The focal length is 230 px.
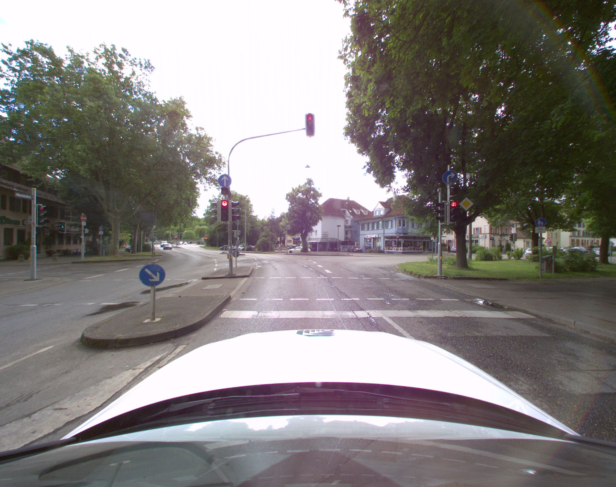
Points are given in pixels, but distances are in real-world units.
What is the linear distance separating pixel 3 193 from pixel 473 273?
37485 millimetres

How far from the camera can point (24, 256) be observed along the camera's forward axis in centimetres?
1960

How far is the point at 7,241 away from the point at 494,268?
41.1 meters

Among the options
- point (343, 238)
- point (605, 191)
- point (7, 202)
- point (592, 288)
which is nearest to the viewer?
point (592, 288)

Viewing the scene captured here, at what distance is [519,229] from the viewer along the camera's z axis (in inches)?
953

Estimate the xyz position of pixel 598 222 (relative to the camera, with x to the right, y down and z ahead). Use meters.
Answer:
(21.62, -1.47, 17.44)

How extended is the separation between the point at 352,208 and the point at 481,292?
57398 mm

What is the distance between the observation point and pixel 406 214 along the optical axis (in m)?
15.0

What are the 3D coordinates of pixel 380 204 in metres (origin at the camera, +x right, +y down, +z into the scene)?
(14.47, -7.75, 48.72)

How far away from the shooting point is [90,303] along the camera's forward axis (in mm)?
6188

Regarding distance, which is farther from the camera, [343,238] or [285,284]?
[343,238]

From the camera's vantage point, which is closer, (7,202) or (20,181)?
(7,202)

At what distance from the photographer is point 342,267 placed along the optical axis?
14.8 meters

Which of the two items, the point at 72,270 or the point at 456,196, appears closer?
the point at 456,196

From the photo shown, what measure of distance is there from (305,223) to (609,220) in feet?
103

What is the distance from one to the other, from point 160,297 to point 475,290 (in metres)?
9.65

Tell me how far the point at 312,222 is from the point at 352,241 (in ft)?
78.0

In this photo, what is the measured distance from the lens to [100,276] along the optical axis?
11.9 m

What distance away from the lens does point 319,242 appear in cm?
6189

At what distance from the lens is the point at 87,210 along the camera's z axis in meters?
26.5

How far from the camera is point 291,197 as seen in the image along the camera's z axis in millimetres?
36521

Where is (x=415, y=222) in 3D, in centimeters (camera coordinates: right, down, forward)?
(801, -150, 1790)

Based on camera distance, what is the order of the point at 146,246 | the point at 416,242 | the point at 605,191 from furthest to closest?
the point at 416,242 > the point at 146,246 > the point at 605,191
